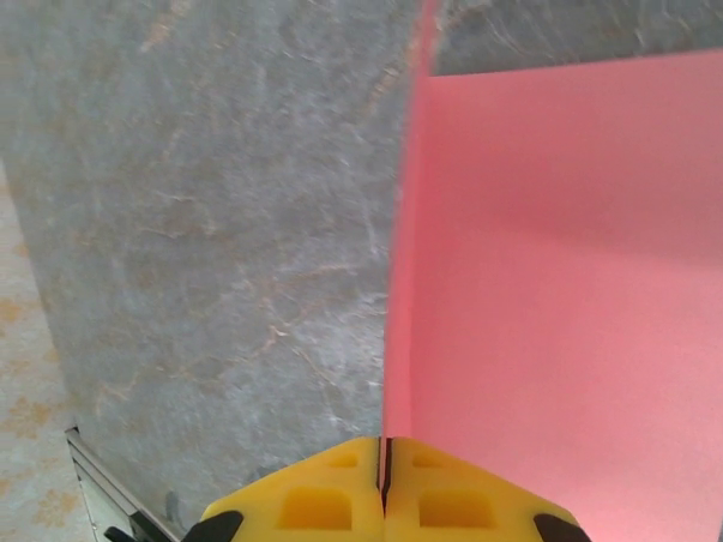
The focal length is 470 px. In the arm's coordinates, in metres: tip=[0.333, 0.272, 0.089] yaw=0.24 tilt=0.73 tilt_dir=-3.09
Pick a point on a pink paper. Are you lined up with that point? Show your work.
Pink paper: at (577, 338)
Where the gripper would land, going straight down: (539, 344)
Offset right in the picture ≈ 0.010 m
Offset up in the picture ≈ 0.005 m
Picture right, in the arm's axes = (cos(yaw), sin(yaw)) = (cos(0.24), sin(0.24)) = (0.971, 0.238)
Picture up, in the arm's axes = (-sin(yaw), cos(yaw)) = (-0.238, 0.971)
Move = offset right × picture right + offset up × picture up = 0.010 × (0.971, 0.238) + 0.005 × (-0.238, 0.971) = (0.009, 0.007) m
New position = tip + move = (0.333, 0.272) + (0.009, 0.007) = (0.342, 0.279) m
Length of the move = √(0.009² + 0.007²) = 0.011 m
Lined up (within 0.02 m)? 0.011 < 0.02, so yes
